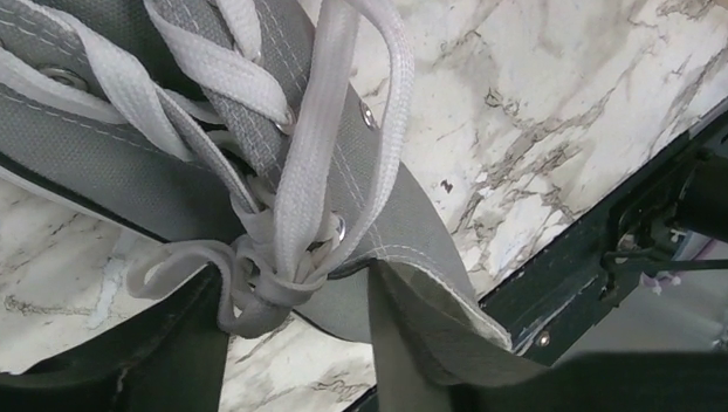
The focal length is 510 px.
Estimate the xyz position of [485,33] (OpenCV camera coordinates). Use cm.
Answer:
(5.4, -7.7, 23.0)

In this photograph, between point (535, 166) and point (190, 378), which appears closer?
point (190, 378)

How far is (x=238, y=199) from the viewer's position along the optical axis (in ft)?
0.38

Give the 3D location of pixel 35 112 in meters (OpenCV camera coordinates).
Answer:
(-0.071, -0.020, 0.104)

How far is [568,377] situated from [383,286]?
3.17 inches

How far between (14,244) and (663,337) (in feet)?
2.07

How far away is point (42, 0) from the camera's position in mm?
88

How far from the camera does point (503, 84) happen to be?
252 millimetres

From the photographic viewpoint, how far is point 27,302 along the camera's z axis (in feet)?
0.48

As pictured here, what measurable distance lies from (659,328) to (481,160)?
41.8 centimetres

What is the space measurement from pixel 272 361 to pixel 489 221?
14.2 centimetres

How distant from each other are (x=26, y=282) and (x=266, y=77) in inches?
4.00

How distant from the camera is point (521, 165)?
28.7 centimetres

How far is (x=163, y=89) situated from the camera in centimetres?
9.9

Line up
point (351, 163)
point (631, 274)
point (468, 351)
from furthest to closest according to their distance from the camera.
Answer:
point (631, 274) → point (351, 163) → point (468, 351)

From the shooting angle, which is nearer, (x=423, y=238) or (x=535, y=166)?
(x=423, y=238)

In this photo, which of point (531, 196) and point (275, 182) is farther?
point (531, 196)

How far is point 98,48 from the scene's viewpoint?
89mm

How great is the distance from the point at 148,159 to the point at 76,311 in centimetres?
7.0

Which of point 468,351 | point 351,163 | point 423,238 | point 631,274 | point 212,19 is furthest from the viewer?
point 631,274

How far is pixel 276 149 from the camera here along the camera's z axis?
0.11 meters

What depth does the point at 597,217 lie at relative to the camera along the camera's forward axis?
37.2cm

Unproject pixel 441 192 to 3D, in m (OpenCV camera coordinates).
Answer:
(0.038, -0.007, 0.253)
